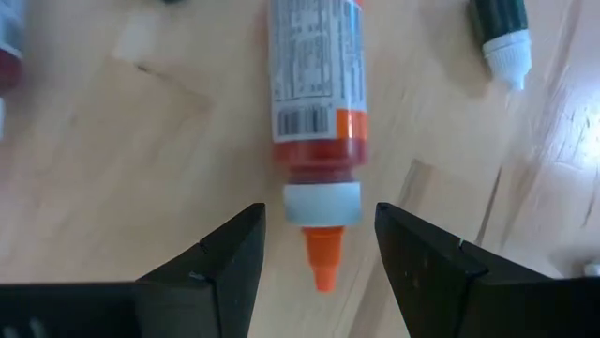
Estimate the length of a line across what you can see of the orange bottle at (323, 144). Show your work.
Real size ≈ 3.1 cm
Edges: (275, 147), (366, 142)
Size in the image = √((366 - 275)² + (147 - 142)²) = 91 px
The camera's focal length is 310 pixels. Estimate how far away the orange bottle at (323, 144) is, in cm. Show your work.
Depth = focal length · real size / size in the image = 310 · 3.1 / 91 = 10.6 cm
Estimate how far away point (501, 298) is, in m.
0.055
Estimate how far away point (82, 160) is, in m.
0.113
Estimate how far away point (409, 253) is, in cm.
8.7
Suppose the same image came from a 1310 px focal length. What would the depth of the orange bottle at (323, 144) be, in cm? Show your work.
Depth = focal length · real size / size in the image = 1310 · 3.1 / 91 = 44.6 cm
